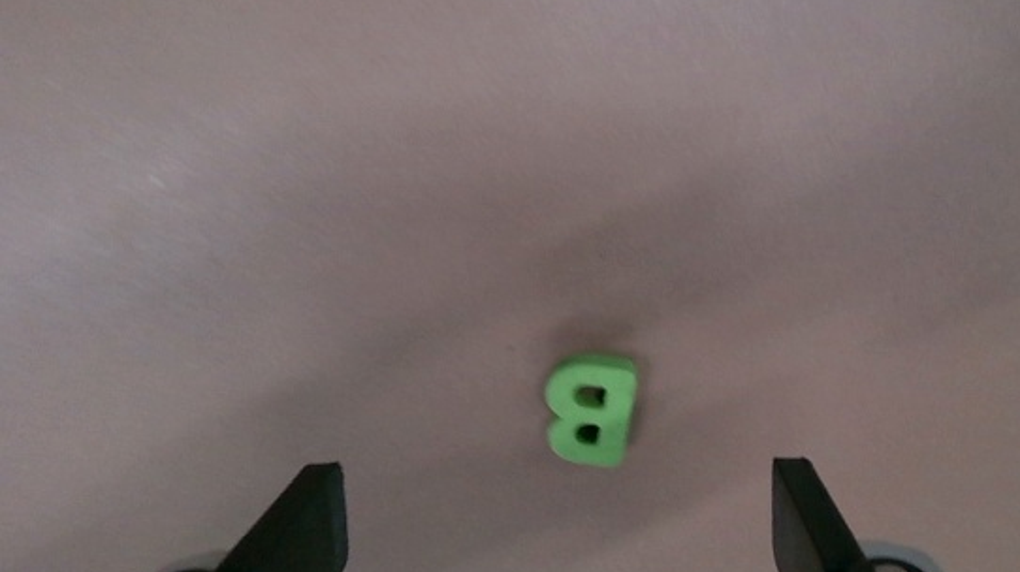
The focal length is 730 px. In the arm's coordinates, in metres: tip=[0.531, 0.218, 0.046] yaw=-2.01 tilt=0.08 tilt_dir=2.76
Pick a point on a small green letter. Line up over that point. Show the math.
Small green letter: at (591, 384)
Going straight down, the gripper lands at: (566, 388)
Gap right in the picture: about 0.007 m
Gap up in the picture: about 0.001 m
Picture right, in the arm's axes = (cos(yaw), sin(yaw)) = (cos(-2.01), sin(-2.01)) = (-0.425, -0.905)
Picture up, in the arm's axes = (-sin(yaw), cos(yaw)) = (0.905, -0.425)
Move = gap right * picture right + gap up * picture up = 0.007 * (-0.425, -0.905) + 0.001 * (0.905, -0.425) = (-0.002, -0.007) m
Target = tip + move = (0.531, 0.218) + (-0.002, -0.007) = (0.529, 0.211) m
Distance to move = sqrt((-0.002)^2 + (-0.007)^2) = 0.007 m
Already lined up (within 0.02 m)? 0.007 < 0.02, so yes
